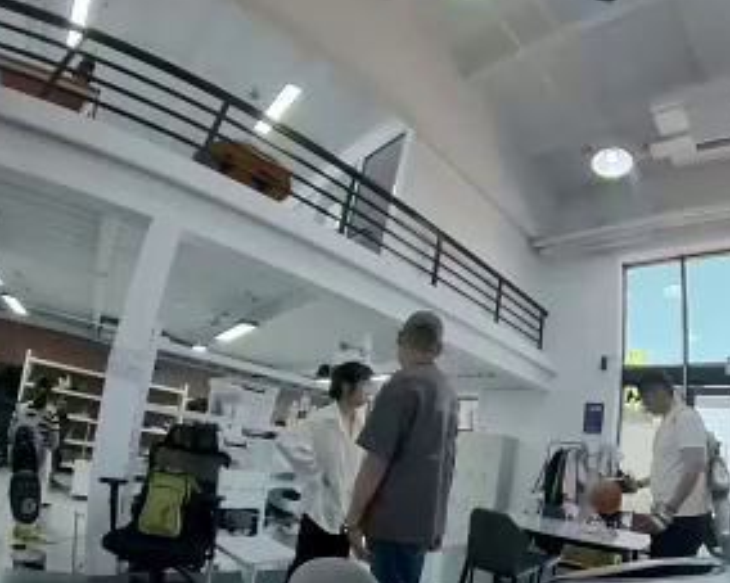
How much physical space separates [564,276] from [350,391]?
15.549ft

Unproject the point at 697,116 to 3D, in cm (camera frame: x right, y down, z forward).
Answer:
(349.9, -218.0, 337.8)

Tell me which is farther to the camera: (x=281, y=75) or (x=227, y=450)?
(x=281, y=75)

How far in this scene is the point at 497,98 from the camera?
4.538 m

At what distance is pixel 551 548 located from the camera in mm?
2114

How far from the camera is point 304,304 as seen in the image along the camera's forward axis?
3.806m

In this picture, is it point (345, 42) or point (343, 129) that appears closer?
point (345, 42)

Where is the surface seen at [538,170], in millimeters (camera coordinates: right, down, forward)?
(2400, -1819, 5287)

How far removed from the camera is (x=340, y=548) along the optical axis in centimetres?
157.5

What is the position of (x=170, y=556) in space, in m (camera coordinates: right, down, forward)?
(-0.970, 1.180, 1.472)

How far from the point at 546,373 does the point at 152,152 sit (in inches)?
193.93

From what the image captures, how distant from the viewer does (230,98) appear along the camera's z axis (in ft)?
10.372

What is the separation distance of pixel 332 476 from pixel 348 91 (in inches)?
181.78

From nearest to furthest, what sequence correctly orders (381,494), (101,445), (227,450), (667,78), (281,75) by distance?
(381,494) → (101,445) → (227,450) → (667,78) → (281,75)

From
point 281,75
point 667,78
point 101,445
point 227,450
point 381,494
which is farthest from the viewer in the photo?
point 281,75

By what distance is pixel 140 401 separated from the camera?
7.238 ft

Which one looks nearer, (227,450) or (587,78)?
(227,450)

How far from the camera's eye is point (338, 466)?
1696 millimetres

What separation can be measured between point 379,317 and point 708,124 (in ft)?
14.002

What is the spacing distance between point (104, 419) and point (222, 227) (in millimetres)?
1472

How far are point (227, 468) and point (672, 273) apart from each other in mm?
5591

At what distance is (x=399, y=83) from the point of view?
4.295 meters

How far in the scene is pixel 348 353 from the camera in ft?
11.212
